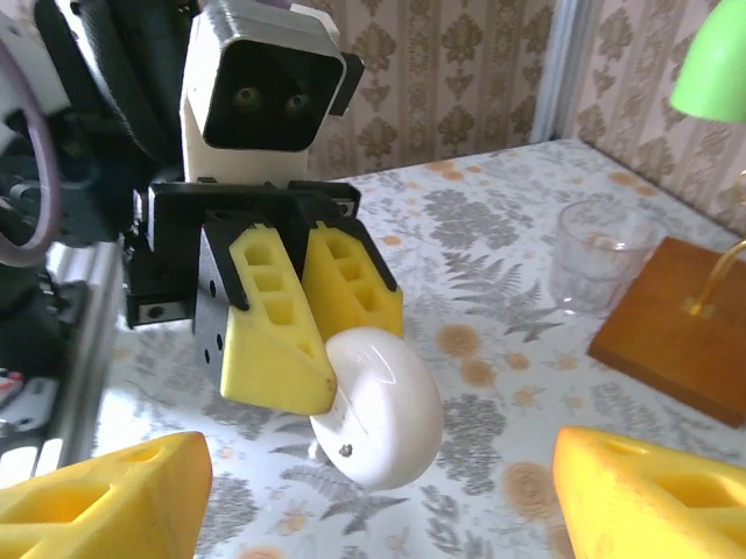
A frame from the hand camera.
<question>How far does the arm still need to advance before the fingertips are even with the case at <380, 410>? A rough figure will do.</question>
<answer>Around 3 cm to go.</answer>
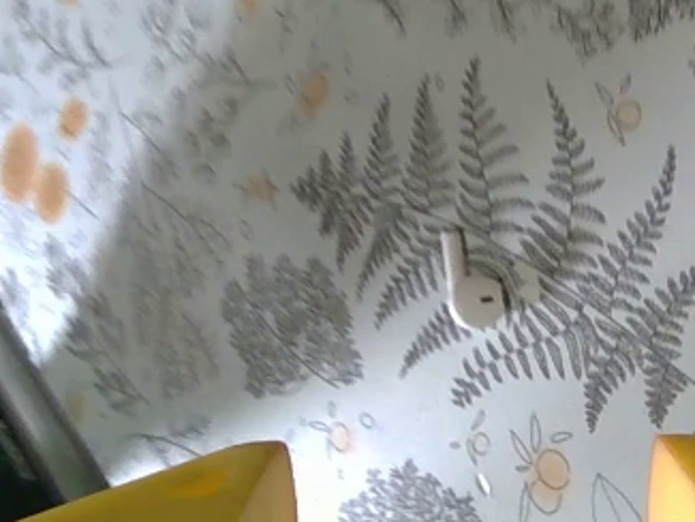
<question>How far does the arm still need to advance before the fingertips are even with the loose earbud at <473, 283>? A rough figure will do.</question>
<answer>Around 14 cm to go.</answer>
